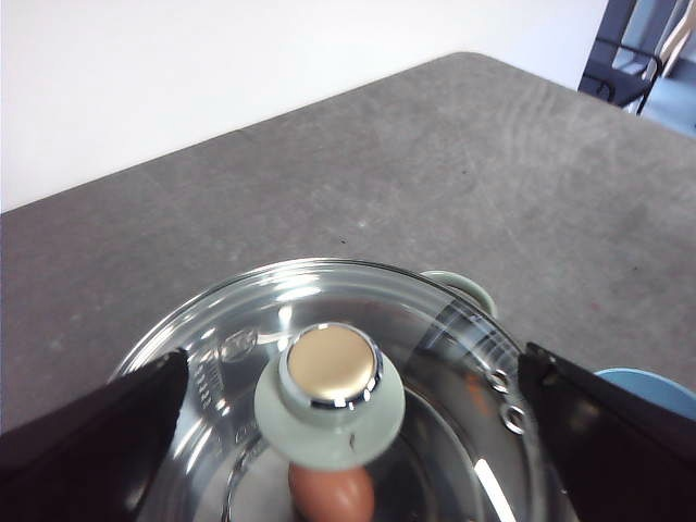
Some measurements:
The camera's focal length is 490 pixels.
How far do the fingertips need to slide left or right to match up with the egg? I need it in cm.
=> Left by 2 cm.
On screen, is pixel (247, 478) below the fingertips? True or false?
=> True.
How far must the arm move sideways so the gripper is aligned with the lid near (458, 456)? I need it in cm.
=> Right by 6 cm.
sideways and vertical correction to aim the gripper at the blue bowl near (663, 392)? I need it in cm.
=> Right by 23 cm / down by 15 cm.
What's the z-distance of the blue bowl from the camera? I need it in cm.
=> 37 cm.
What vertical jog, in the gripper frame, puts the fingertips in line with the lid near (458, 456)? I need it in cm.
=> Down by 15 cm.
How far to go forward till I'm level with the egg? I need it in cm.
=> 10 cm.
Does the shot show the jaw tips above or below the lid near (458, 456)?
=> Above.
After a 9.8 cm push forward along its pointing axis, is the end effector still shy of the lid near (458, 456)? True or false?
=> True.
